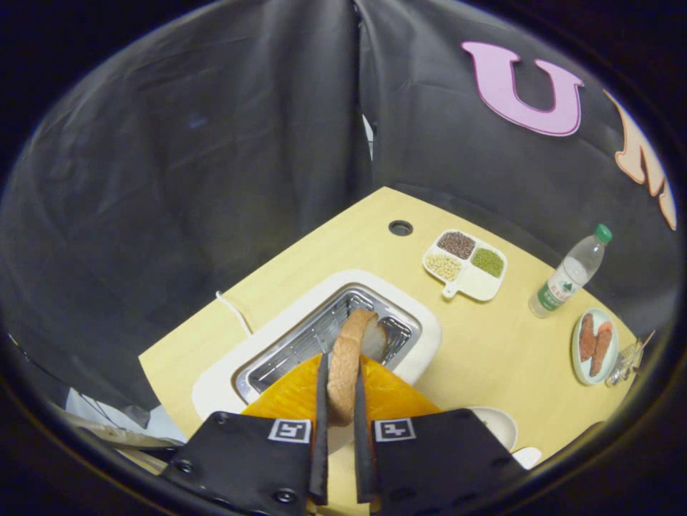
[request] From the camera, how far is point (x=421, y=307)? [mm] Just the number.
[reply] 179
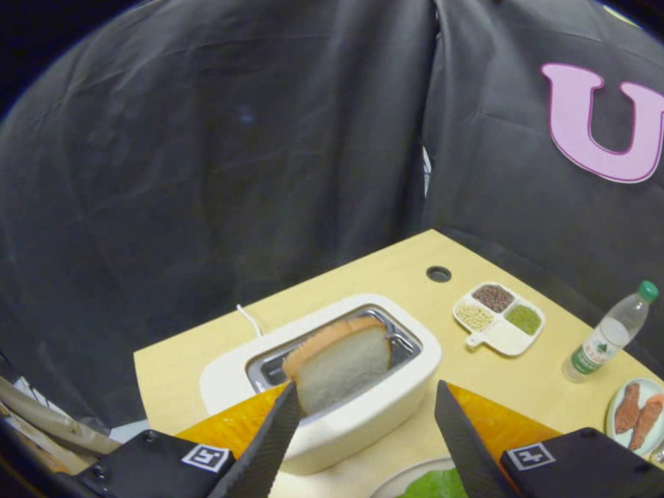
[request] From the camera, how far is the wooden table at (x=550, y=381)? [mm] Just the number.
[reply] 302
